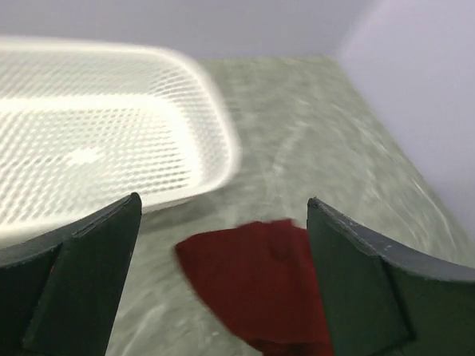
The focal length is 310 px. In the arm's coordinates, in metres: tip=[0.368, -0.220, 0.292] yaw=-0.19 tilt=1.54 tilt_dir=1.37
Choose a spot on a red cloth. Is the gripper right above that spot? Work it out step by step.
Red cloth: pixel (251, 270)
Where the gripper would land: (148, 319)
Offset right in the picture ≈ 0.125 m
Offset up in the picture ≈ 0.071 m
Picture right, in the arm's axes = (cos(yaw), sin(yaw)) = (cos(-0.19), sin(-0.19)) = (0.982, -0.189)
Picture up, in the arm's axes = (-sin(yaw), cos(yaw)) = (0.189, 0.982)
Move = offset right · picture right + offset up · picture up = 0.125 · (0.982, -0.189) + 0.071 · (0.189, 0.982) = (0.136, 0.046) m
Target = tip + move = (0.368, -0.220) + (0.136, 0.046) = (0.504, -0.174) m
Length of the move = √(0.136² + 0.046²) = 0.144 m
Lined up (within 0.02 m)? 0.144 ≥ 0.02, so no
